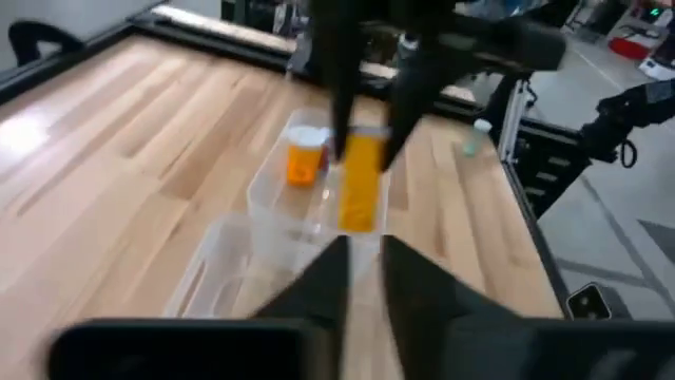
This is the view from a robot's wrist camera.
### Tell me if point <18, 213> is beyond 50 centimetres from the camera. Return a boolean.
false

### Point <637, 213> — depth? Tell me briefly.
Point <637, 213> sits 223.8 centimetres from the camera.

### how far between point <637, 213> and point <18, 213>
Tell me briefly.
A straight line from point <637, 213> to point <18, 213> would be 298.1 centimetres long.

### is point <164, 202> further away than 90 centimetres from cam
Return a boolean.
false

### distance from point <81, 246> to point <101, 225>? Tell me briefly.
Taking depth into account, point <81, 246> and point <101, 225> are 2.8 centimetres apart.

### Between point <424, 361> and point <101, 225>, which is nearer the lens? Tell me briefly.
Between point <101, 225> and point <424, 361>, the lens is nearest to point <424, 361>.

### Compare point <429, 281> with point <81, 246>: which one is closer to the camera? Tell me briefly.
The nearer to the camera, of point <429, 281> and point <81, 246>, is point <429, 281>.

